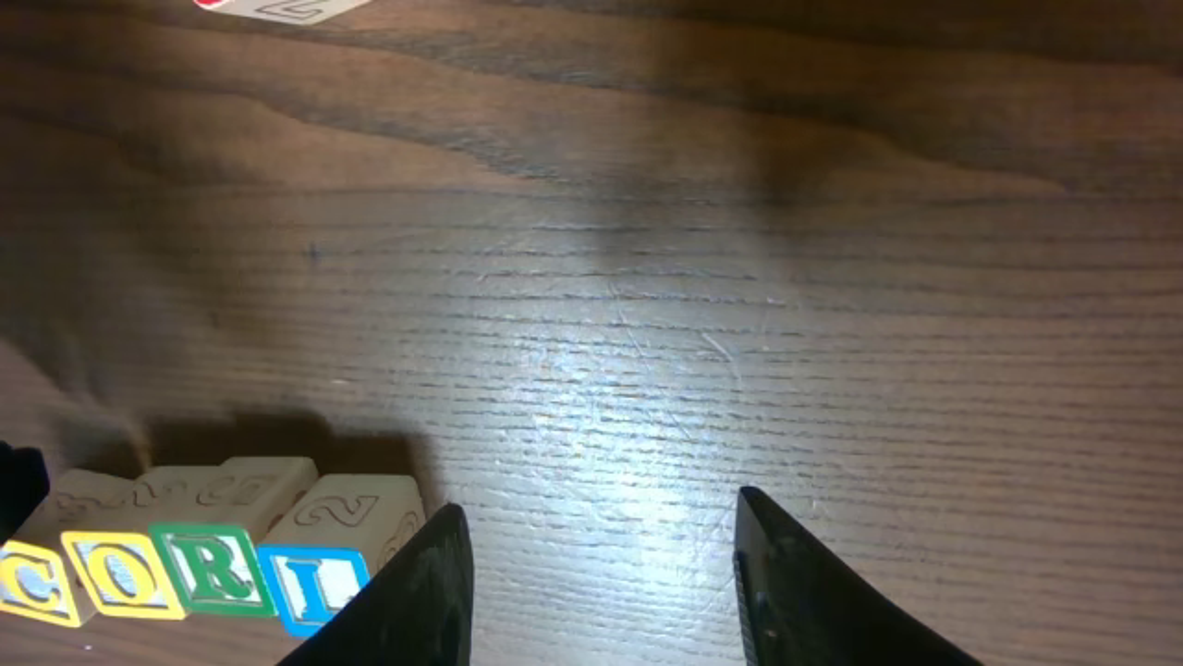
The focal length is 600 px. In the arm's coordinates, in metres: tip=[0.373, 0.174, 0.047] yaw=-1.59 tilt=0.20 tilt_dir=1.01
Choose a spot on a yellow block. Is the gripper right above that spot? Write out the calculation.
Yellow block: pixel (117, 563)
Spot straight below the gripper: (626, 399)
Gap right in the image ~ -0.132 m
Gap up in the image ~ -0.048 m
Image right, in the arm's axes = (cos(yaw), sin(yaw)) = (cos(-1.59), sin(-1.59)) = (-0.019, -1.000)
Image up, in the arm's axes = (-sin(yaw), cos(yaw)) = (1.000, -0.019)
Move = gap right * image right + gap up * image up = -0.132 * (-0.019, -1.000) + (-0.048) * (1.000, -0.019) = (-0.045, 0.133) m
New position = tip + move = (0.373, 0.174) + (-0.045, 0.133) = (0.328, 0.307) m
Length of the move = sqrt((-0.045)**2 + 0.133**2) = 0.140 m
Lined up (within 0.02 m)? 0.140 >= 0.02, so no
